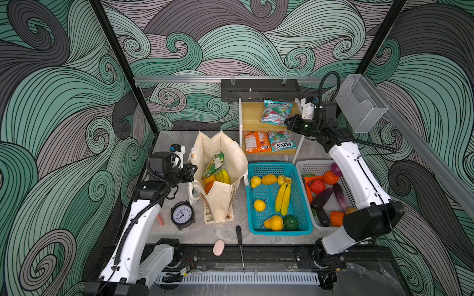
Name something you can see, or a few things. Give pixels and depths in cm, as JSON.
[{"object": "peach fruit", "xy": [212, 178], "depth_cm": 93.7}, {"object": "large yellow banana bunch", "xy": [223, 176], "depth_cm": 92.5}, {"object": "cream canvas grocery bag", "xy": [219, 164], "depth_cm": 95.3}, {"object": "green yellow snack bag", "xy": [216, 162], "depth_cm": 93.8}, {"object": "dark eggplant", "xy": [324, 220], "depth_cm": 81.4}, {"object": "green avocado", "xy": [290, 222], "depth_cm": 79.4}]
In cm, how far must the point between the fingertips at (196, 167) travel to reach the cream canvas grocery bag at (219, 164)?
21.3
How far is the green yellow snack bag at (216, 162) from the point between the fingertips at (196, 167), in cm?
19.3
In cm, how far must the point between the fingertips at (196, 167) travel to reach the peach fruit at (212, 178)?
20.2
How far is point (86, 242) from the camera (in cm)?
69.3
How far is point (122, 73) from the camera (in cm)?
91.6
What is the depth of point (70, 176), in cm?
62.6
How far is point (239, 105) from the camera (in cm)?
85.1
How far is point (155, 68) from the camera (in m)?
0.947
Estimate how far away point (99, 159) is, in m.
0.762
